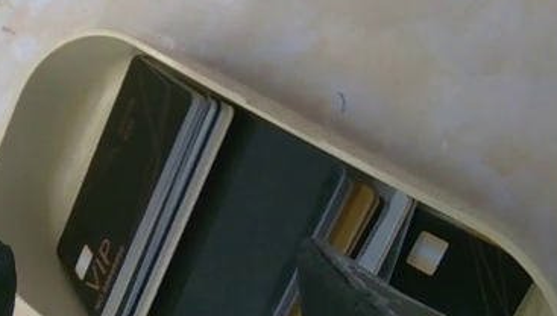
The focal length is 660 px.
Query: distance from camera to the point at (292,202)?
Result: Roughly 195 mm.
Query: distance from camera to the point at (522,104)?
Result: Roughly 207 mm.
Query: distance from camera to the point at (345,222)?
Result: Roughly 199 mm.
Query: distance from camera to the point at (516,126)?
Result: Roughly 207 mm.
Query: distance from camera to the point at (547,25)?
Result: Roughly 205 mm.
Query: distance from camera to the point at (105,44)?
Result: Roughly 219 mm.
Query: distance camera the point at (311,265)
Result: Roughly 140 mm.
